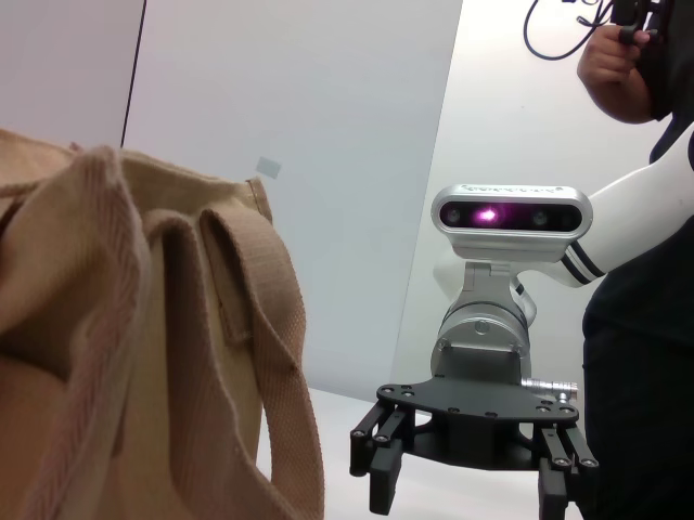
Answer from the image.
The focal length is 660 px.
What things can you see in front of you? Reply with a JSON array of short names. ["tan fabric bag", "robot arm with a black gripper", "silver camera", "person in dark clothing", "pale wall", "black cable"]
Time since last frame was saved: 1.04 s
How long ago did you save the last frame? 1.04 s ago
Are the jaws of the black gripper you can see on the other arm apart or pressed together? Apart
Is the surface at x=342, y=306 more remote from the camera than the surface at x=625, y=144? (yes/no) no
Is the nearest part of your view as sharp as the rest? No, the closest fabric at the left is somewhat blurred.
